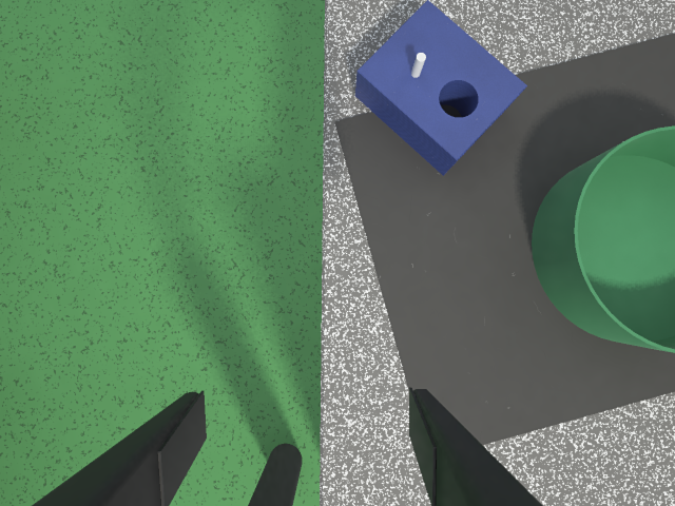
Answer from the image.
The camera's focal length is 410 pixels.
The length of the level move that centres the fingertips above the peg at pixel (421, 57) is 6.9 in.
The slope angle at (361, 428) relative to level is 0 deg.
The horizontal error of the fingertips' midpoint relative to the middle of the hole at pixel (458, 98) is 6.7 in.
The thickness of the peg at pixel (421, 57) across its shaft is 0.2 in.
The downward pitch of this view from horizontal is 84 deg.
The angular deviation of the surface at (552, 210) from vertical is 1 deg.
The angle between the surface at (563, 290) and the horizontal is 89 deg.
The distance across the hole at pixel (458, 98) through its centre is 0.9 in.
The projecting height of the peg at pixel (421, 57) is 0.7 in.
